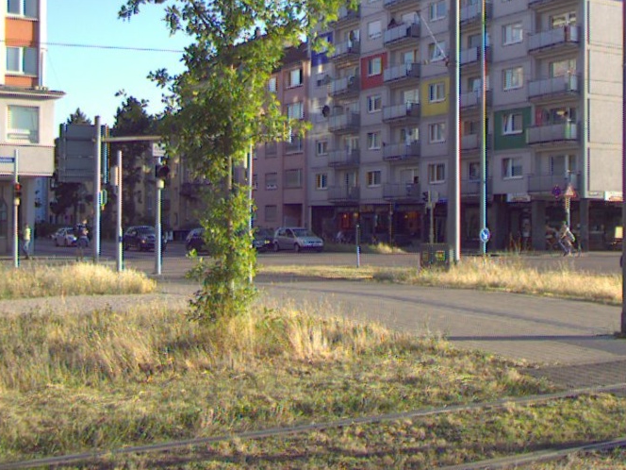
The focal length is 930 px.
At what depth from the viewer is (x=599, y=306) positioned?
48.2ft

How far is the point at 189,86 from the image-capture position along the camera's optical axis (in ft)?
31.8

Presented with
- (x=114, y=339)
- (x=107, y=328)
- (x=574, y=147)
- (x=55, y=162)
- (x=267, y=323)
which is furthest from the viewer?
(x=574, y=147)

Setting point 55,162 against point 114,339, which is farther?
point 55,162

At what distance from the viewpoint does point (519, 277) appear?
19.4 m

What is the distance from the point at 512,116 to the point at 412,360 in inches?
2103

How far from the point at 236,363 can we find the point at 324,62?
231 ft

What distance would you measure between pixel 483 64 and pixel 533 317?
5203 centimetres

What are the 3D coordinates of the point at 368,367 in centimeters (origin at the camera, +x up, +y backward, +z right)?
(-124, -913, 53)

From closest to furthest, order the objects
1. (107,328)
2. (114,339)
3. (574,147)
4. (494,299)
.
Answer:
(114,339)
(107,328)
(494,299)
(574,147)

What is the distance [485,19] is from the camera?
62.8 metres

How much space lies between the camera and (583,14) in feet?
183

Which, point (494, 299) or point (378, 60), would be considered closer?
point (494, 299)

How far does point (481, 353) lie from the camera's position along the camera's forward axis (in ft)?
33.2

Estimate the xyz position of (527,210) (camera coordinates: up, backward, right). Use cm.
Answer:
(148, -5923, 1345)

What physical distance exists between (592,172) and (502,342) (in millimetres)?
47872

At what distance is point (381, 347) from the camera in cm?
1032

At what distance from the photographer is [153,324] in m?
11.8

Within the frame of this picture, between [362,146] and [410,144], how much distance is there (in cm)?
644

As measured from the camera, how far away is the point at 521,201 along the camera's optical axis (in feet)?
209

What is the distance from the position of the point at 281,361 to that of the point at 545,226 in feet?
180

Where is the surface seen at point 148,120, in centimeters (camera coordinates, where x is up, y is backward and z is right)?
(117, -978, -176)

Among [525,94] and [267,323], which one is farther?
[525,94]
